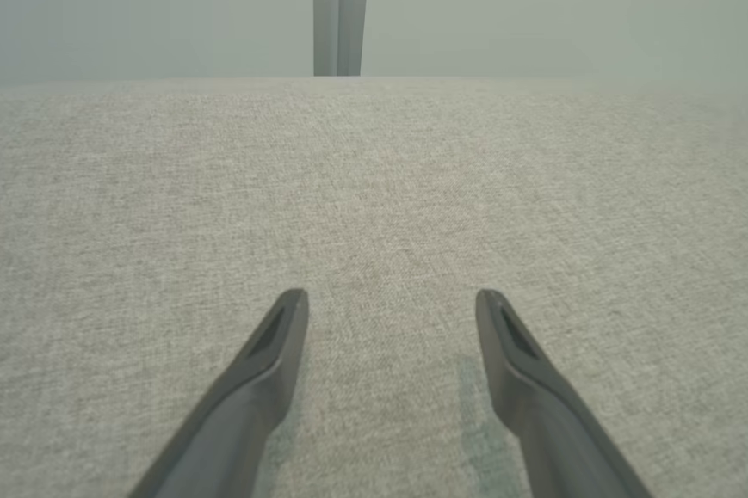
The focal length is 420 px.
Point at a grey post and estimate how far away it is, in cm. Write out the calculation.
Pixel: (339, 27)
Opposite edges: (314, 30), (363, 30)
Size in pixels = 363 - 314 = 49 px
True size: about 6.3 cm
Depth = focal length * true size / size in pixels = 420 * 6.3 / 49 = 54.0 cm
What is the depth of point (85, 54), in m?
0.44
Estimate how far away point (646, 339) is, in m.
0.13
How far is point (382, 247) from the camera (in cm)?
14.0
